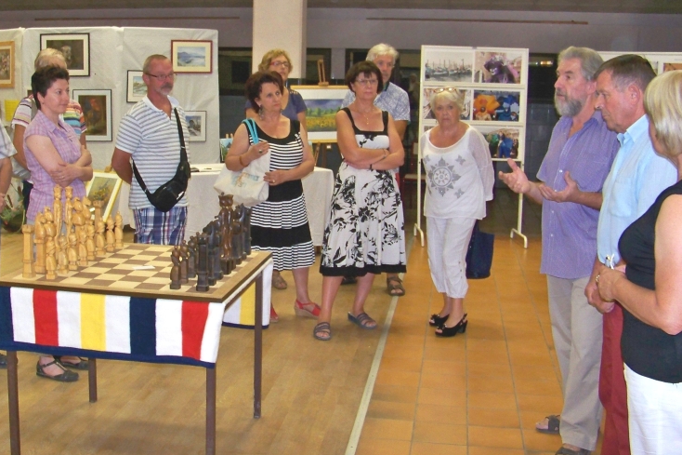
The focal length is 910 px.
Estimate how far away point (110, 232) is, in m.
4.045
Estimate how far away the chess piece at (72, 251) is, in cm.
367.8
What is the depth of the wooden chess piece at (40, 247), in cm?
382.6
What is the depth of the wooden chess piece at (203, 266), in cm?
346.4
